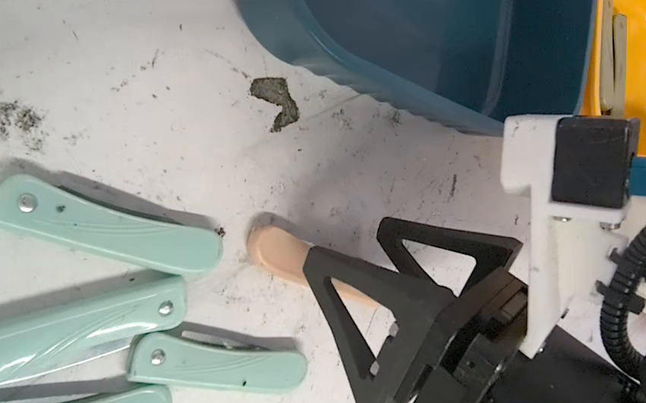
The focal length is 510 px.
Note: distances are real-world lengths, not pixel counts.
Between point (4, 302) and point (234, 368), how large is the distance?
0.347ft

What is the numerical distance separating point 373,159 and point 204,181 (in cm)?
11.2

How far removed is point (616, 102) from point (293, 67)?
0.350 metres

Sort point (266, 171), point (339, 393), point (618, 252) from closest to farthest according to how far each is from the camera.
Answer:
point (618, 252) < point (266, 171) < point (339, 393)

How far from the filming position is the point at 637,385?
20.2cm

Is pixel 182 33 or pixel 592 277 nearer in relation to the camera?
pixel 592 277

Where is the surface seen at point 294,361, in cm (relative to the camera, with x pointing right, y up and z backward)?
(-1.6, -8.2, -28.1)

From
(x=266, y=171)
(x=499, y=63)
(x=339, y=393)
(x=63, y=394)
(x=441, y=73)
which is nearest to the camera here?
(x=63, y=394)

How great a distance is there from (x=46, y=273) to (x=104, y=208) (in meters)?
0.034

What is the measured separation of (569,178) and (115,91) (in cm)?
19.1

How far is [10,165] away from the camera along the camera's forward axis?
20.6 centimetres

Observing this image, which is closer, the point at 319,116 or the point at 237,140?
the point at 237,140

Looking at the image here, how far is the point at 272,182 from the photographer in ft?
0.908

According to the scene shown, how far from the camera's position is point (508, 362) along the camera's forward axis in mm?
206

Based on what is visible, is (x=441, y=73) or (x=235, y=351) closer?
(x=235, y=351)

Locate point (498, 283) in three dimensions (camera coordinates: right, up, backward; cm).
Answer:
(8.2, -3.6, -23.6)

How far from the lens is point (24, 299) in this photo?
8.30 inches

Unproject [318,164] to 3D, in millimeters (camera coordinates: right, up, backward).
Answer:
(-3, 20, -294)

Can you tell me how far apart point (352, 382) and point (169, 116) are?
0.475 feet

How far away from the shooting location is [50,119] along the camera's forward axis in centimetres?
21.3

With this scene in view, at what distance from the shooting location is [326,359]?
30.5cm

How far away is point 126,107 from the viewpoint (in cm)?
23.1

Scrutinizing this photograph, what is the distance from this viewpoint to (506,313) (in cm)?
21.9
